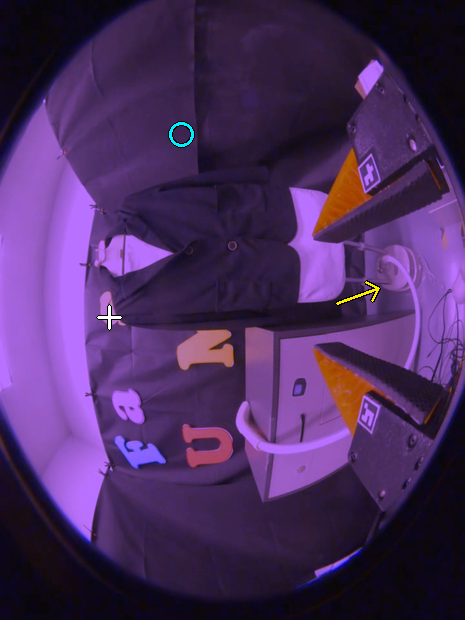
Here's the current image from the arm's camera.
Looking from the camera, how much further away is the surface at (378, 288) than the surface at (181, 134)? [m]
0.361 metres.
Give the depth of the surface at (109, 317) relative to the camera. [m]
0.926 metres.
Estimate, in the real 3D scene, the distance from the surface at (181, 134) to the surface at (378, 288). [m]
1.271 metres.
